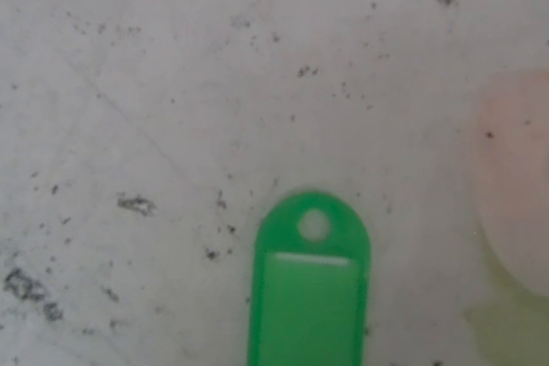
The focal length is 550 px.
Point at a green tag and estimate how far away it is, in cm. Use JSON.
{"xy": [310, 248], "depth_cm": 10.3}
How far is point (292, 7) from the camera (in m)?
0.103
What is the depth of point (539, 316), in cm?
10.4
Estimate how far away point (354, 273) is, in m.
0.103
